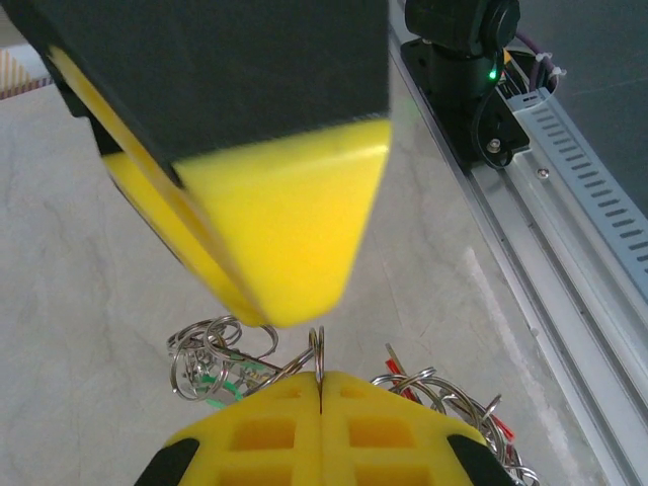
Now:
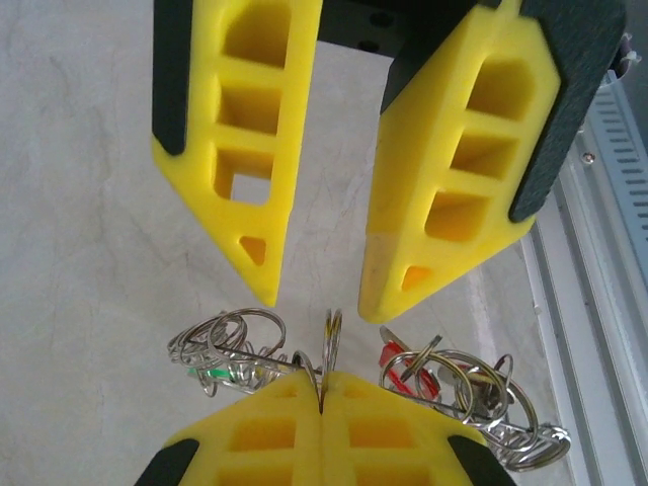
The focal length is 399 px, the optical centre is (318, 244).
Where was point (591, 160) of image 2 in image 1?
[546, 174]
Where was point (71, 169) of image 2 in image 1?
[75, 297]
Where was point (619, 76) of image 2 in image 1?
[551, 91]
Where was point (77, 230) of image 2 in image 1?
[88, 353]
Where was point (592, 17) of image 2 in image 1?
moved
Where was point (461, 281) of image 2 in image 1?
[453, 320]
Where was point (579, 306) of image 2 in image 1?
[574, 317]
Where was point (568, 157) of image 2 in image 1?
[524, 176]
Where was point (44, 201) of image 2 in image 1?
[55, 333]
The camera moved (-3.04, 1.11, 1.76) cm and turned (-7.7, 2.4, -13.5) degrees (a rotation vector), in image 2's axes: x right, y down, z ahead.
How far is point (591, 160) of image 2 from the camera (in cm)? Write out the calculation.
Same point in image 1: (546, 174)
Lens distortion: small
With the camera's turn undone = (546, 174) rotated by (7.7, -2.4, 13.5) degrees = (546, 174)
Shift in x = 546 − 591 = -45 px
Pixels from centre = 546 − 318 = 228 px
Depth = (focal length × move right − pixels from centre × move ahead) / shift = (399 × (-3.04) − 228 × 1.76) / (-45) = (-1212.96 − 401.28) / (-45) = -1614.24 / (-45) = 35.9 cm
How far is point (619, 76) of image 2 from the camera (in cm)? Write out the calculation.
Same point in image 1: (551, 91)
Lens distortion: small
With the camera's turn undone = (551, 91) rotated by (7.7, -2.4, 13.5) degrees = (577, 91)
Shift in x = 577 − 619 = -42 px
Pixels from centre = 577 − 318 = 259 px
Depth = (focal length × move right − pixels from centre × move ahead) / shift = (399 × (-3.04) − 259 × 1.76) / (-42) = (-1212.96 − 455.84) / (-42) = -1668.8 / (-42) = 39.7 cm
